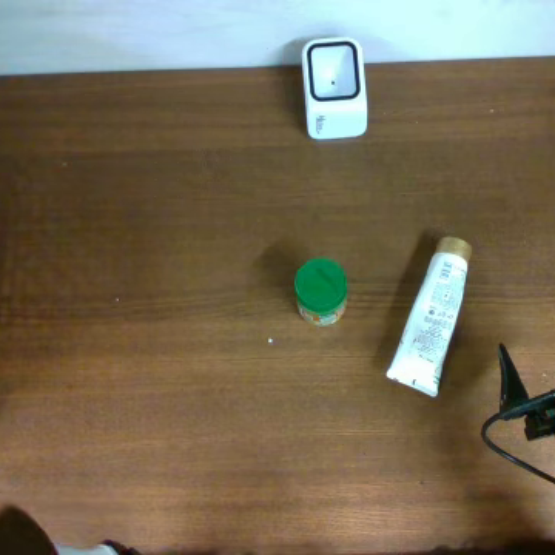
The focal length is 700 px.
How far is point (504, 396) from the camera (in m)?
0.758
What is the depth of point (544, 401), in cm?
70.1
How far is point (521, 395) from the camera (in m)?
0.706
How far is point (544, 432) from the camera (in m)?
0.730
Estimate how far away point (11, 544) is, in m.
0.432
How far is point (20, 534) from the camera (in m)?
0.458
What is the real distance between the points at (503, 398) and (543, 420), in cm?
6.9
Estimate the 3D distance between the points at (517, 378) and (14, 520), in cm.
48.0
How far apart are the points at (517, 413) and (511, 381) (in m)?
0.033
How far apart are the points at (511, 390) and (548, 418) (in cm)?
4.4
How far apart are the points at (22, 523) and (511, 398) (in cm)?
45.4
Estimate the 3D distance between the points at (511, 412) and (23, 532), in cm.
45.6
